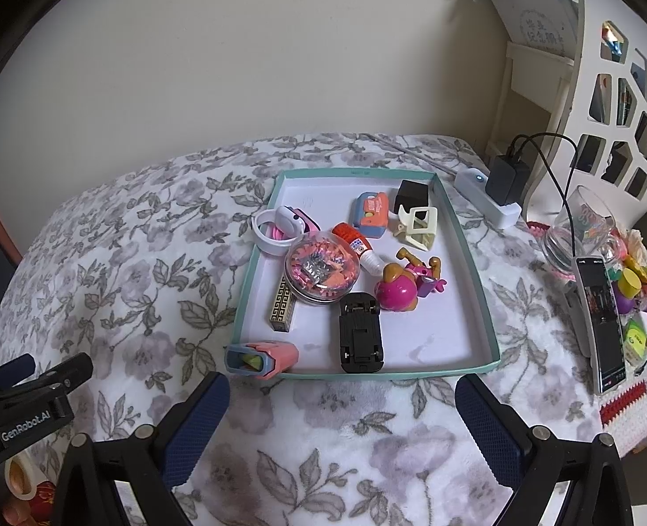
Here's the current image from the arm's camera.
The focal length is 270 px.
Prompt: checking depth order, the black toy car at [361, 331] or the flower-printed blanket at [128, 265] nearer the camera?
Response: Looking at the black toy car at [361, 331] and the flower-printed blanket at [128, 265], what sits nearer the lens is the black toy car.

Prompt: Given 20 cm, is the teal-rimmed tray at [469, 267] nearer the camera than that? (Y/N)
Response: N

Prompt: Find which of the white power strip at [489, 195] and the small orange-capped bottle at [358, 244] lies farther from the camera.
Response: Of the white power strip at [489, 195] and the small orange-capped bottle at [358, 244], the more distant from the viewpoint is the white power strip.

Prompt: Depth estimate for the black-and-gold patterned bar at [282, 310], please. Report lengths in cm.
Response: The camera is separated from the black-and-gold patterned bar at [282, 310] by 24.0 cm.

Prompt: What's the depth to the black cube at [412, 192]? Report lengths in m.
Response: The estimated depth of the black cube at [412, 192] from the camera is 0.330 m.

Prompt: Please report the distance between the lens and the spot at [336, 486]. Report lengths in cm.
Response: The z-distance from the camera to the spot at [336, 486] is 15.3 cm.

